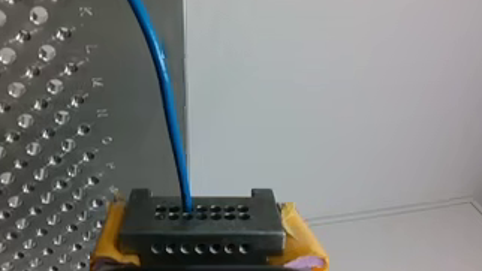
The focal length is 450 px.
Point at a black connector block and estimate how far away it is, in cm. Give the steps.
Location: (204, 225)
Endpoints: (121, 226), (282, 226)
Span in pixels = 282 - 121 = 161 px
Real span ≈ 4.0 cm
Depth = focal length × real span / span in pixels = 450 × 4.0 / 161 = 11.2 cm
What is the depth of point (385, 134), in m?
1.18
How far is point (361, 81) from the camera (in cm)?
105.5
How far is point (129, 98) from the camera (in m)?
0.26
